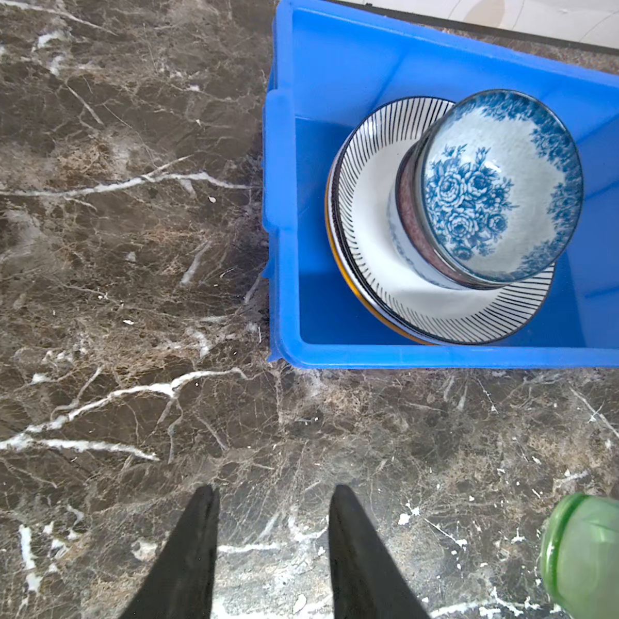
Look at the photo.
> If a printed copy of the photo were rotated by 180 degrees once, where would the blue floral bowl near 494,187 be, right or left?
Left
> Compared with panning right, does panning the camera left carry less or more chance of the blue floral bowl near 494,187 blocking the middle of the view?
Less
